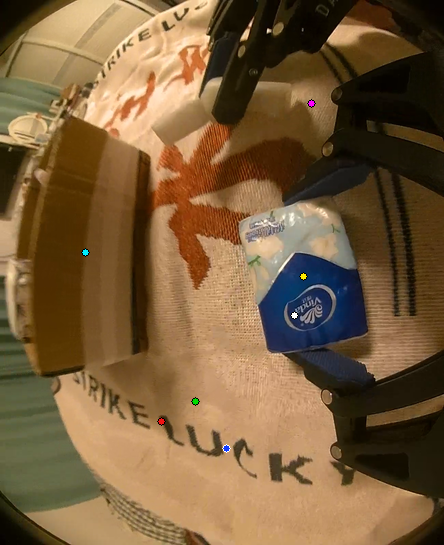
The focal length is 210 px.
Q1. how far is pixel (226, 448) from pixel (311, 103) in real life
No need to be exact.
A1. approx. 11 inches

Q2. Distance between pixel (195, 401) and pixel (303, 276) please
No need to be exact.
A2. approx. 6 inches

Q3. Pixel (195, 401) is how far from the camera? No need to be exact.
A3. approx. 6 inches

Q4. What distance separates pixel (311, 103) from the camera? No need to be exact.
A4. approx. 4 inches

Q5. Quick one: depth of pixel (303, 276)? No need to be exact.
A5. approx. 4 inches

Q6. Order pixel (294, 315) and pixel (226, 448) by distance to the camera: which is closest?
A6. pixel (294, 315)

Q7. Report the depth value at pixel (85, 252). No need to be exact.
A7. approx. 5 inches

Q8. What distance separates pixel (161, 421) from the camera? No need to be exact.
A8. approx. 7 inches

